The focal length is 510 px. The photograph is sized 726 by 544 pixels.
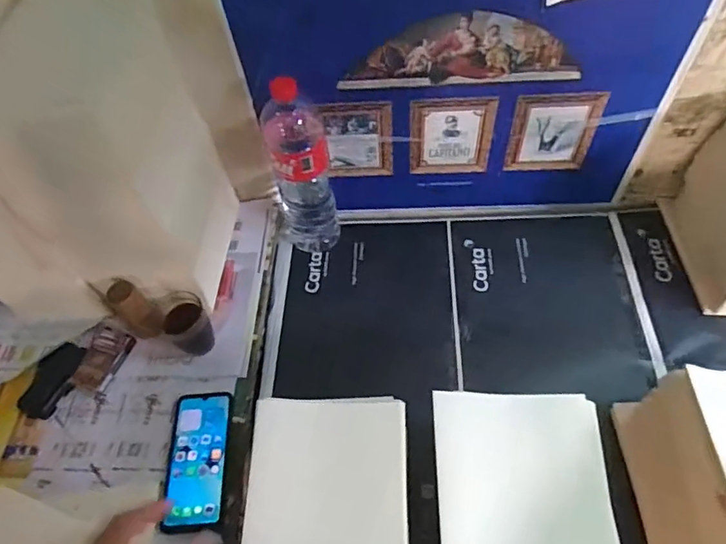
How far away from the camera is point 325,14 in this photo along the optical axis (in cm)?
67.5

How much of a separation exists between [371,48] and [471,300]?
0.416m

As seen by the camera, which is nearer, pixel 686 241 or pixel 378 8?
pixel 378 8

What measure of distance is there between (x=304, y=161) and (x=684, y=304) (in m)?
0.628

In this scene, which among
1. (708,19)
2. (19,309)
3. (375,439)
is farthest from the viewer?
(19,309)

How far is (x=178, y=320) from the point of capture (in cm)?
73.9

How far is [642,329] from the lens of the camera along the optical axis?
77.7 cm

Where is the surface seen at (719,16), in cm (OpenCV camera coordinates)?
(44.2, -31.6, 63.3)

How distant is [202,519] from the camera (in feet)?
2.082

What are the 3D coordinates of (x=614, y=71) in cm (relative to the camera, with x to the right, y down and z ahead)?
(36.3, -28.9, 73.8)

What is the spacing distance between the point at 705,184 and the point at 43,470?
1048 millimetres

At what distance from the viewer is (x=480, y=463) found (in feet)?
1.805

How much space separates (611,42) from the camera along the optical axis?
0.725 metres

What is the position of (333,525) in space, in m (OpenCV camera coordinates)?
(-0.031, 0.259, 0.523)

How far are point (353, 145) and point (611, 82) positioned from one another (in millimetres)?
392

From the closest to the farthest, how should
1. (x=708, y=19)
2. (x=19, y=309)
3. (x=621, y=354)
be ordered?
1. (x=708, y=19)
2. (x=621, y=354)
3. (x=19, y=309)

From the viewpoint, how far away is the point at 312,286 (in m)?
0.879

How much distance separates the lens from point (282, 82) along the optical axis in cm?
67.2

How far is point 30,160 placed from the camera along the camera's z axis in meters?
0.650

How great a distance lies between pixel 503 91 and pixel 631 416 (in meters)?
0.478

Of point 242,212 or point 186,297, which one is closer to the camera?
point 186,297

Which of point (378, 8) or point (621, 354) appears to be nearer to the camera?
point (378, 8)

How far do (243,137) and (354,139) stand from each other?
0.684 feet
